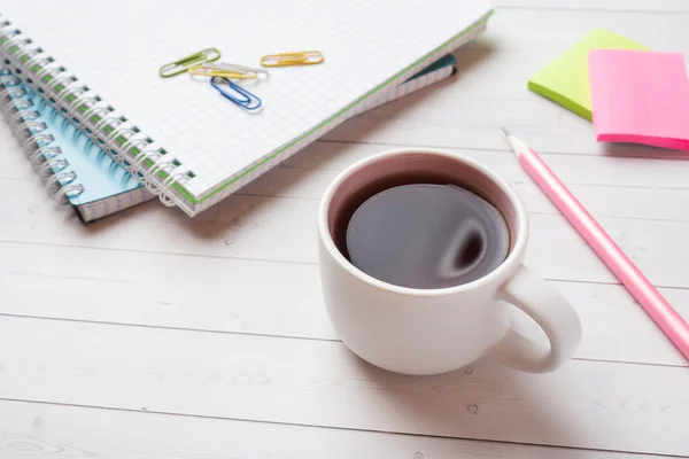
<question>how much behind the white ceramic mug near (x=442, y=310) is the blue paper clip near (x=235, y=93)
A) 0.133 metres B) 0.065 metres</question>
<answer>A) 0.133 metres</answer>
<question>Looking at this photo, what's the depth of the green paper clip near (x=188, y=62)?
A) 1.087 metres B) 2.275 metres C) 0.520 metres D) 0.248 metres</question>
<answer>C) 0.520 metres</answer>
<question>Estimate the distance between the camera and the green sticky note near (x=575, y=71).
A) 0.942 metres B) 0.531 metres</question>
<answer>B) 0.531 metres</answer>
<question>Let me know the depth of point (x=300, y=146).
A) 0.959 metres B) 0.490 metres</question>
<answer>B) 0.490 metres</answer>
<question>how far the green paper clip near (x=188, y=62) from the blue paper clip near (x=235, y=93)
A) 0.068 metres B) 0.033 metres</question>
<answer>B) 0.033 metres</answer>
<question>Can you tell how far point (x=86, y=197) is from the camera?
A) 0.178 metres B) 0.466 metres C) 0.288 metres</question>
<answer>B) 0.466 metres</answer>
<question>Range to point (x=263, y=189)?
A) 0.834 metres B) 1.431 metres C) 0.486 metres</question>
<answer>C) 0.486 metres</answer>
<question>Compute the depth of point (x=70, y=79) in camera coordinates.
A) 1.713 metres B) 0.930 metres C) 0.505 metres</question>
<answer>C) 0.505 metres</answer>
